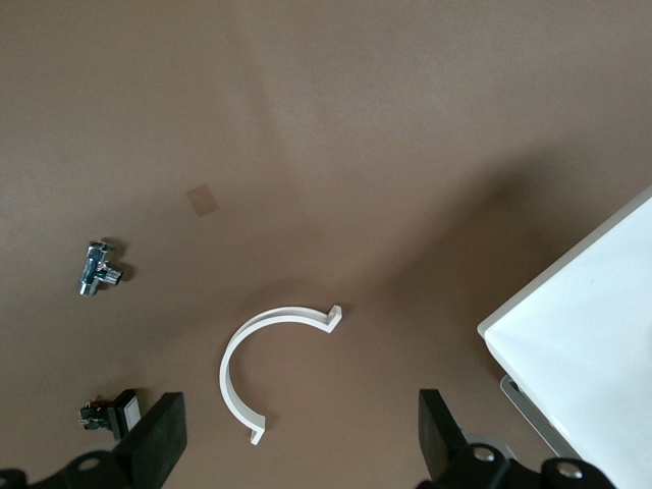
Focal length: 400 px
the chrome fitting depth from viewpoint (centimetres)	40.5
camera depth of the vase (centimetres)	vase not found
